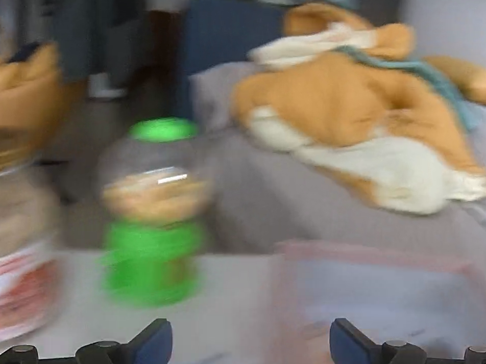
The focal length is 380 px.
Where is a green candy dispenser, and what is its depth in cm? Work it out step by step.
Pixel: (155, 185)
Opposite edges: (112, 213), (202, 210)
Span in the image = sqrt((202 - 112)**2 + (213 - 210)**2) = 90 px
True span ~ 7.4 cm
Distance = focal length * true span / span in the image = 380 * 7.4 / 90 = 31.2 cm
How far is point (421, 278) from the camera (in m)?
0.35
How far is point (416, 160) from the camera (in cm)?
79.3
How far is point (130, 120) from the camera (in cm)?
278.4
